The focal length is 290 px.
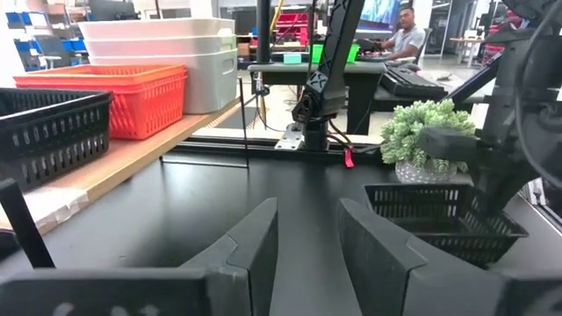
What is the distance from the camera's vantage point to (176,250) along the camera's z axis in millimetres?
367

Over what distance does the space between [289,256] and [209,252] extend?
303 mm

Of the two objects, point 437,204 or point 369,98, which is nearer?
point 437,204

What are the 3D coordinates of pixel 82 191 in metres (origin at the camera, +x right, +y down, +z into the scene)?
(-0.157, 0.024, 0.220)

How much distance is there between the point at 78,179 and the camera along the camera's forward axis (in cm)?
23.5

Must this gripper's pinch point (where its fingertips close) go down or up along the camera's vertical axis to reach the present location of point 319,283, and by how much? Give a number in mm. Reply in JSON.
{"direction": "down", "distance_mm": 117}

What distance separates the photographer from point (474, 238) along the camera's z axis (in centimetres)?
32.4

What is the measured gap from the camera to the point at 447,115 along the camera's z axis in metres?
0.422

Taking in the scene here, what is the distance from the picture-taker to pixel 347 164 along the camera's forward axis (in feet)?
1.854

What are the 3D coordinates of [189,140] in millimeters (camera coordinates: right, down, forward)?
(-231, -51, 696)

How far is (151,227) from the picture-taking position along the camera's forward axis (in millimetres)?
410

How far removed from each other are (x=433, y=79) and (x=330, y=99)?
71.3 centimetres

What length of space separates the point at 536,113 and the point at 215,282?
359mm

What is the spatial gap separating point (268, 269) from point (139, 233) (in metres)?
0.382

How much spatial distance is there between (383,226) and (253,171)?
49.1 centimetres

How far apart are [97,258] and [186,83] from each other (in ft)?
0.831

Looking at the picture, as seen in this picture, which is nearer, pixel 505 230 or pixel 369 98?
pixel 505 230

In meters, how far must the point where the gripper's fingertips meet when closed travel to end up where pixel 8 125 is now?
0.217

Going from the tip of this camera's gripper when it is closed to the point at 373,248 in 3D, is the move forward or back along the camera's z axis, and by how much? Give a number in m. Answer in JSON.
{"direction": "back", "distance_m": 0.036}

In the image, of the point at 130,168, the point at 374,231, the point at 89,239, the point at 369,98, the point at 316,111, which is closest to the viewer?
the point at 374,231

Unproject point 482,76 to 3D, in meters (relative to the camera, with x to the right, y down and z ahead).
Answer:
(0.338, -0.143, 0.479)

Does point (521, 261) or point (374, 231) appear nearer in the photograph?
point (374, 231)

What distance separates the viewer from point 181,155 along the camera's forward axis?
64.1 cm

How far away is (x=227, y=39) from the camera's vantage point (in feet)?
1.399

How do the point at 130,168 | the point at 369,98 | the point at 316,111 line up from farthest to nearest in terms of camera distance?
the point at 369,98 → the point at 316,111 → the point at 130,168

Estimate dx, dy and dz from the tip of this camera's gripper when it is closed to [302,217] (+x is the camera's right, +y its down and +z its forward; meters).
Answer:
(0.018, 0.065, 0.313)

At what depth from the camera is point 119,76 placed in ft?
0.913
